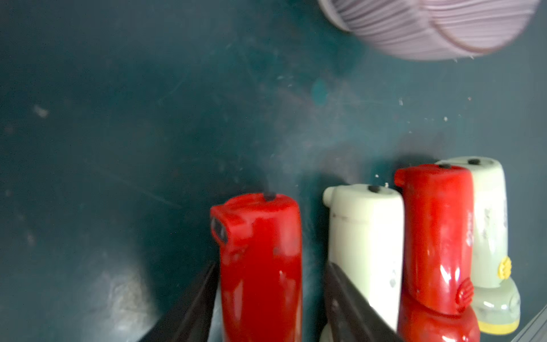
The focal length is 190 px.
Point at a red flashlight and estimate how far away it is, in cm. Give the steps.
Location: (255, 223)
Endpoints: (220, 270), (301, 266)
Size in the image = √((301 − 220)² + (270 − 266)²) = 81 px
Real size ≈ 3.2 cm
Distance from the camera = focal length × real size ÷ size in the image = 190 × 3.2 ÷ 81 = 7.5 cm
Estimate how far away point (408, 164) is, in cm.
14.8
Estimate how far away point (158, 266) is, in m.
0.09
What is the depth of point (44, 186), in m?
0.07
